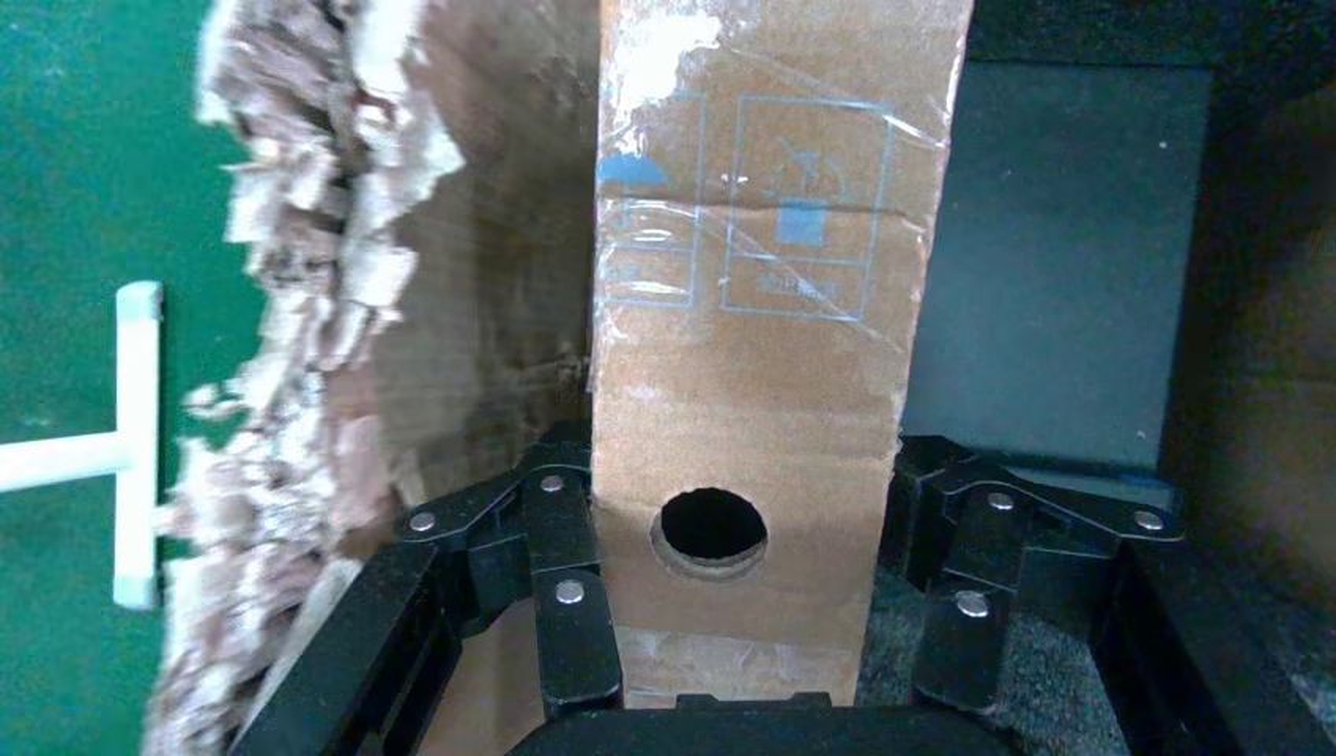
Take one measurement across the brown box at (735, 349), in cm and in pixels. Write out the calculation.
Physical size ≈ 5.2 cm
Edges: (595, 344), (907, 356)
Apparent size = √((907 − 595)² + (356 − 344)²) = 312 px
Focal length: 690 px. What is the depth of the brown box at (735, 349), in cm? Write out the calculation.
Depth = focal length × physical size / apparent size = 690 × 5.2 / 312 = 11.5 cm
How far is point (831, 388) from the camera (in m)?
0.116
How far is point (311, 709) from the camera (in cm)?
7.9
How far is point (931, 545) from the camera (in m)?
0.125
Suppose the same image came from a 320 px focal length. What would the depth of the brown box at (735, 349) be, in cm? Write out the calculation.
Depth = focal length × physical size / apparent size = 320 × 5.2 / 312 = 5.3 cm
